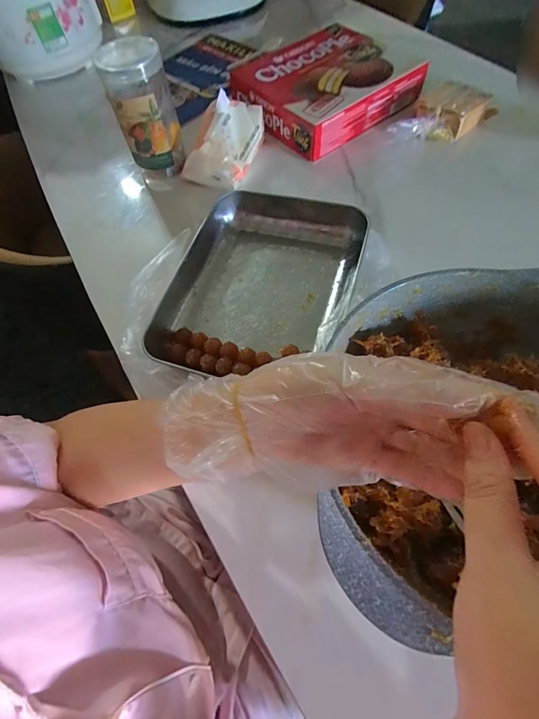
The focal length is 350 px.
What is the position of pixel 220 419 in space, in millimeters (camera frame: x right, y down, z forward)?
(-31, 37, 222)

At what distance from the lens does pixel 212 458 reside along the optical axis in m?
0.213

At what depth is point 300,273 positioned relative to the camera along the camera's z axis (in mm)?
437

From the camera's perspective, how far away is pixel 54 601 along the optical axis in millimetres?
193

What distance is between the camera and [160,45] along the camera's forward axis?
29.84 inches

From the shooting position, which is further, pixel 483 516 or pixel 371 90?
pixel 371 90

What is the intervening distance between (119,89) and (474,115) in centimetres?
51.5

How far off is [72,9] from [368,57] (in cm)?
56.5

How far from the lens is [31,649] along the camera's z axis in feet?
0.592

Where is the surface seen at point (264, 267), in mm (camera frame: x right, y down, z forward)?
(-7, -118, 446)

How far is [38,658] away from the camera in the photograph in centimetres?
18.3

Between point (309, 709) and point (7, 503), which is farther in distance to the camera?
point (309, 709)

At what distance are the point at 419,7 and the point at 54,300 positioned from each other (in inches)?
72.00

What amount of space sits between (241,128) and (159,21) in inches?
20.44

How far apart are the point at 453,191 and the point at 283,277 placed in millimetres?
344

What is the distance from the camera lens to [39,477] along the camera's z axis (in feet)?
0.854

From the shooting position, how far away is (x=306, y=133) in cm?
51.1

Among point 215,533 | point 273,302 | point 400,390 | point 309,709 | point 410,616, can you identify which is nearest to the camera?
point 400,390

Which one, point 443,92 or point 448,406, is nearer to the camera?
point 448,406

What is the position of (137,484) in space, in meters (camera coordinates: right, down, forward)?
(-0.105, 0.098, 0.278)

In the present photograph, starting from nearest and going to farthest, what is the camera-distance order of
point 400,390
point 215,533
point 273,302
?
1. point 400,390
2. point 215,533
3. point 273,302

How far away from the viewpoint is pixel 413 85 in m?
0.551

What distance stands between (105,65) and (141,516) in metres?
0.566
